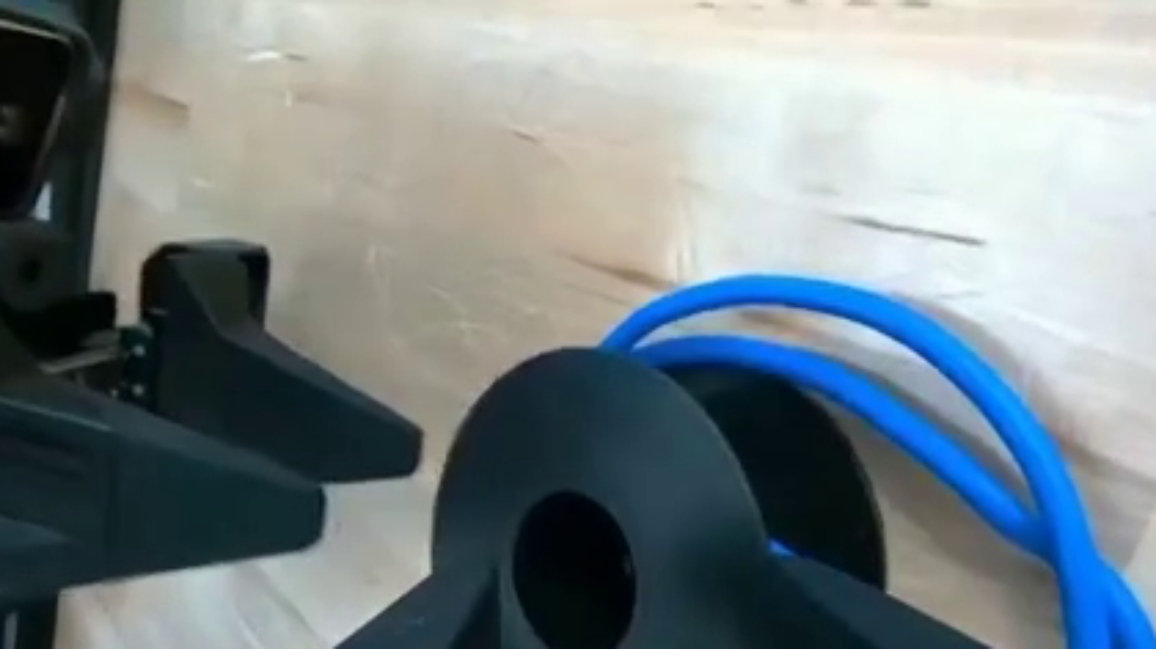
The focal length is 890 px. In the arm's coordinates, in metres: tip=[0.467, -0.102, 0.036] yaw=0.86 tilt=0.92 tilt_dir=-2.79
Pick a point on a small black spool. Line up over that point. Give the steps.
Small black spool: pixel (601, 499)
Spot straight below the gripper: (704, 573)
Error right in the picture: about -0.017 m
Error up in the picture: about 0.009 m
Picture right, in the arm's axes = (cos(yaw), sin(yaw)) = (cos(0.86), sin(0.86)) = (0.652, 0.758)
Picture up, in the arm's axes = (-sin(yaw), cos(yaw)) = (-0.758, 0.652)
Move = error right * picture right + error up * picture up = -0.017 * (0.652, 0.758) + 0.009 * (-0.758, 0.652) = (-0.018, -0.007) m
New position = tip + move = (0.467, -0.102) + (-0.018, -0.007) = (0.449, -0.109) m
Length of the move = sqrt((-0.018)^2 + (-0.007)^2) = 0.019 m
Lined up already (within 0.02 m)? 0.019 < 0.02, so yes
